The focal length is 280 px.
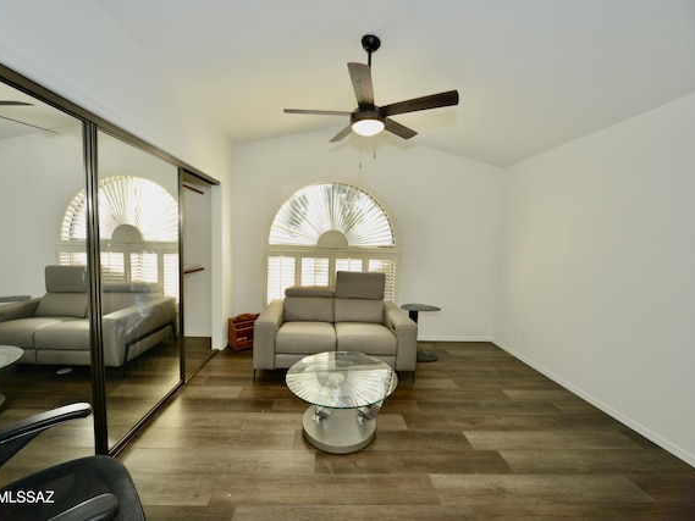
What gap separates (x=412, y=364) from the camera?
2787 mm

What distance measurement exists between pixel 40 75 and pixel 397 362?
9.97 feet

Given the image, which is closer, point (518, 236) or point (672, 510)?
point (672, 510)

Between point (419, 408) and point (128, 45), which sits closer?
point (128, 45)

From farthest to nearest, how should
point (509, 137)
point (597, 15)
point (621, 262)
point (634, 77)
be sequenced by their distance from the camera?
point (509, 137) → point (621, 262) → point (634, 77) → point (597, 15)

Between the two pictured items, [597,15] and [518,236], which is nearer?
[597,15]

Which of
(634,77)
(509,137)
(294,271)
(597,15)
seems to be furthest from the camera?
(294,271)

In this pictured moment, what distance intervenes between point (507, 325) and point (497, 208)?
161 cm

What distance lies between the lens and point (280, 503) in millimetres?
1487

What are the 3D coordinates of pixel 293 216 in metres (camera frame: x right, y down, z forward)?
(-0.76, -0.61, 3.86)

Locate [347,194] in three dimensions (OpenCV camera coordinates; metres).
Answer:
(-0.01, -0.92, 3.92)

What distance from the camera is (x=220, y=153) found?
10.6 ft

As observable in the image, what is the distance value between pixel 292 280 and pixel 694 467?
3763mm

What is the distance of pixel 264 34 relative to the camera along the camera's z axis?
1807mm

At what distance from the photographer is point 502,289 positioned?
3.92 metres

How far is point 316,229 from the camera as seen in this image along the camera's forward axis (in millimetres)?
3886

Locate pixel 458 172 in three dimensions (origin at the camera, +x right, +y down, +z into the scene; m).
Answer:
(1.53, -1.22, 3.95)

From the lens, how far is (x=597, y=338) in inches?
101

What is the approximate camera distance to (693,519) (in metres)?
1.55

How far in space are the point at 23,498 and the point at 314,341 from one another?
6.47 feet

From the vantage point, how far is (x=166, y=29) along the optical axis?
5.48 ft

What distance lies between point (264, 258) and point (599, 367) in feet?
12.2

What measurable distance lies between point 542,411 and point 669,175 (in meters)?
2.03
